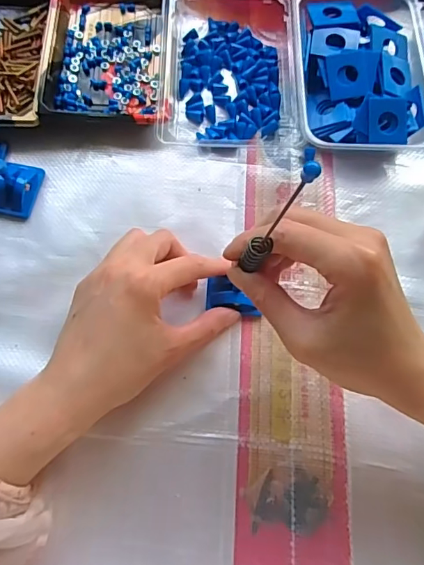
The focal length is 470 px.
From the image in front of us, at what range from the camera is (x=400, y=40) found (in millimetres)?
394

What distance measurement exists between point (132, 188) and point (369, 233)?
0.207 m

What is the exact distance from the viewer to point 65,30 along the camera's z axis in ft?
1.361

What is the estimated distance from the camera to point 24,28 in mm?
420

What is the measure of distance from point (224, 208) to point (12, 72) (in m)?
0.225

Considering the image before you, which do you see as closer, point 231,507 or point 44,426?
point 44,426

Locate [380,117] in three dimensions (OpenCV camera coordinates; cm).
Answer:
(13.8, -13.6, 36.9)

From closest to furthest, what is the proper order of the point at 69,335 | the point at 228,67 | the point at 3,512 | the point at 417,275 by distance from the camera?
the point at 3,512 < the point at 69,335 < the point at 417,275 < the point at 228,67

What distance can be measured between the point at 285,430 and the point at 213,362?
0.067 m

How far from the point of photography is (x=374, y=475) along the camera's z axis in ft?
1.086

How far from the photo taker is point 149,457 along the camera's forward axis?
1.091 ft

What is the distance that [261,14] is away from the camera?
0.433m

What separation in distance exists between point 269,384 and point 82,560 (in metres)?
0.159

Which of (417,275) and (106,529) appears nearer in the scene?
(106,529)

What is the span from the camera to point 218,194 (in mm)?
385

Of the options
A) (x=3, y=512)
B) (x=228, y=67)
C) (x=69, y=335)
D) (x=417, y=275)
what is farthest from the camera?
(x=228, y=67)

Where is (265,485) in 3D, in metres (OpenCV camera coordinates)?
(0.036, 0.133, 0.332)

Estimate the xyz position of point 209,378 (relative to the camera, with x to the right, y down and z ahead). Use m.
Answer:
(-0.002, 0.067, 0.347)

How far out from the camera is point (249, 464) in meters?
0.335

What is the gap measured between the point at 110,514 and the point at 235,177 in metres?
0.260

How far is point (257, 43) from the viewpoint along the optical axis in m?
0.416

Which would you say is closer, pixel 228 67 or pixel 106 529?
pixel 106 529

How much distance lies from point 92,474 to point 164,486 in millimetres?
48
